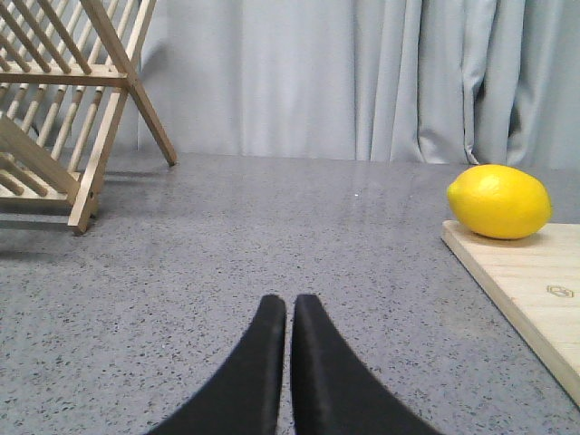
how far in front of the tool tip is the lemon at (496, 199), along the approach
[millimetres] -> 248 millimetres
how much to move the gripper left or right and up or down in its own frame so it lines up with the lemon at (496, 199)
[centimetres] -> right by 17.3 centimetres and down by 5.9 centimetres
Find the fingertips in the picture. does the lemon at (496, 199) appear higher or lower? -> higher
